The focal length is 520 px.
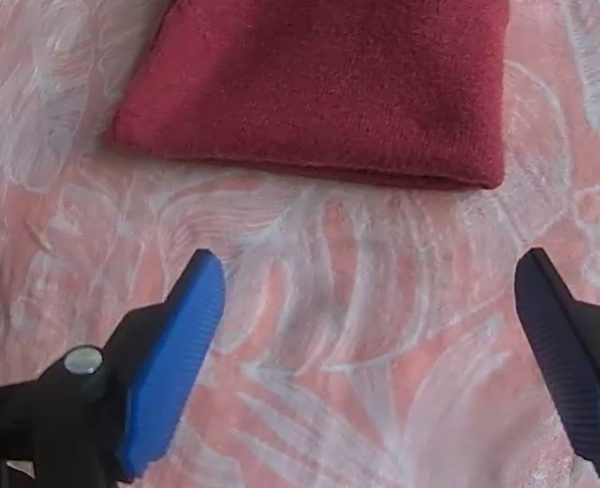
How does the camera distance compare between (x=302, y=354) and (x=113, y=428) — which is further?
(x=302, y=354)

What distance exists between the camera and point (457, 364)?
0.782ft

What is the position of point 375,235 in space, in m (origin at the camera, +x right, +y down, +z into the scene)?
(0.039, -0.004, 0.274)

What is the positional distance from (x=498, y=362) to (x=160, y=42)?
0.870 feet

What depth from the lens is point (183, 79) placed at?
1.004 feet

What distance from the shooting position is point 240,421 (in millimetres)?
272

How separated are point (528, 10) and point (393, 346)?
0.704ft

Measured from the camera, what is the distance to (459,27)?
24.1 centimetres

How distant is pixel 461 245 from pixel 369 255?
0.159 feet

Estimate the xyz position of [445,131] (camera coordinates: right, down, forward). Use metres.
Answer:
(0.070, -0.054, 0.242)

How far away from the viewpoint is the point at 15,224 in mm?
403

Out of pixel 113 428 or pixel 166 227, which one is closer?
pixel 113 428

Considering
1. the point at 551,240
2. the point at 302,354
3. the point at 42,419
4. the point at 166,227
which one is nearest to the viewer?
the point at 42,419

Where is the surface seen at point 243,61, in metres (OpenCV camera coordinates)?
(-0.036, -0.108, 0.300)

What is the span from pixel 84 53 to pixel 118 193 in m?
0.173

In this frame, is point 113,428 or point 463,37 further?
point 463,37

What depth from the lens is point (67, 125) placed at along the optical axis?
0.413 meters

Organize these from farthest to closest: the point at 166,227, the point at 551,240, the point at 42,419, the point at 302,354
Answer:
1. the point at 166,227
2. the point at 302,354
3. the point at 551,240
4. the point at 42,419

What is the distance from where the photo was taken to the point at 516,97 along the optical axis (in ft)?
0.857

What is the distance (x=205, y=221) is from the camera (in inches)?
12.72

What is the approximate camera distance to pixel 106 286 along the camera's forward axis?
34.2 centimetres

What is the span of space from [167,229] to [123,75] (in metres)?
0.156

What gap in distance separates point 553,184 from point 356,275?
11.2 cm
